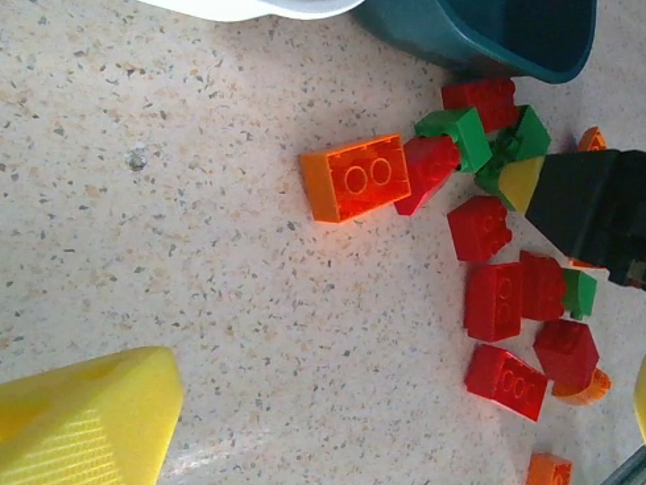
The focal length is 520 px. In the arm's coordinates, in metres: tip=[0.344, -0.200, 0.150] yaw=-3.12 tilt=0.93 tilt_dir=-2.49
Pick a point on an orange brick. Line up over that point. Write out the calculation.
Orange brick: at (356, 178)
Spot straight below the gripper: (134, 286)
Gap right in the picture ≈ 0.089 m
Gap up in the picture ≈ 0.042 m
Picture right, in the arm's axes = (cos(yaw), sin(yaw)) = (cos(-3.12), sin(-3.12)) = (-1.000, -0.022)
Picture up, in the arm's axes = (-sin(yaw), cos(yaw)) = (0.022, -1.000)
Move = gap right × picture right + gap up × picture up = 0.089 × (-1.000, -0.022) + 0.042 × (0.022, -1.000) = (-0.088, -0.044) m
New position = tip + move = (0.344, -0.200) + (-0.088, -0.044) = (0.256, -0.244) m
Length of the move = √((-0.088)² + (-0.044)²) = 0.098 m
Lined up already (within 0.02 m)? 0.098 ≥ 0.02, so no
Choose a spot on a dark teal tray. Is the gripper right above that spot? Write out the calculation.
Dark teal tray: at (497, 3)
Spot straight below the gripper: (134, 286)
Gap right in the picture ≈ 0.219 m
Gap up in the picture ≈ 0.162 m
Picture right, in the arm's axes = (cos(yaw), sin(yaw)) = (cos(-3.12), sin(-3.12)) = (-1.000, -0.022)
Picture up, in the arm's axes = (-sin(yaw), cos(yaw)) = (0.022, -1.000)
Move = gap right × picture right + gap up × picture up = 0.219 × (-1.000, -0.022) + 0.162 × (0.022, -1.000) = (-0.215, -0.167) m
New position = tip + move = (0.344, -0.200) + (-0.215, -0.167) = (0.129, -0.367) m
Length of the move = √((-0.215)² + (-0.167)²) = 0.272 m
Lined up (within 0.02 m)? 0.272 ≥ 0.02, so no
